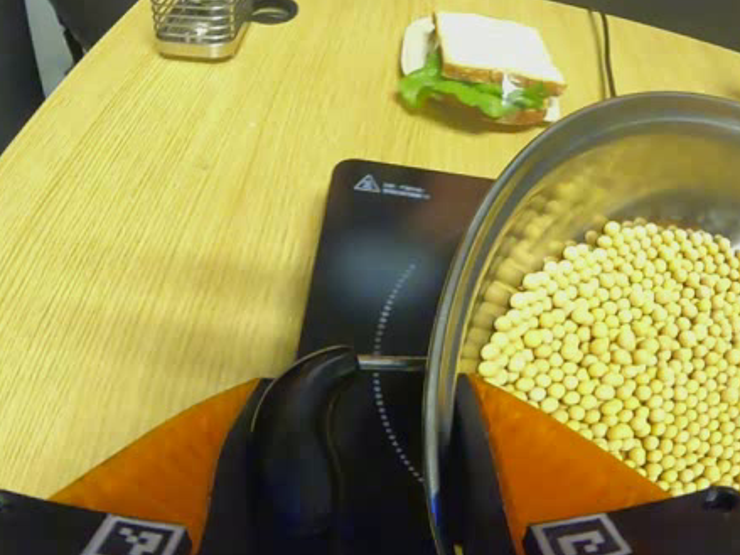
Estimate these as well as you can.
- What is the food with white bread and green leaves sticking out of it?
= It is a sandwich.
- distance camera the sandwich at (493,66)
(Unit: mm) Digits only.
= 405
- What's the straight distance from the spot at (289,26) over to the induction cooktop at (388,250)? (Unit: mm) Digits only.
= 337
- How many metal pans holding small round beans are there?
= One
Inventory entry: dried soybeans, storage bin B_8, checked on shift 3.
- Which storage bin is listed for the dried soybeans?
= B_8
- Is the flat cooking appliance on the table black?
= Yes, the flat cooking appliance is black.
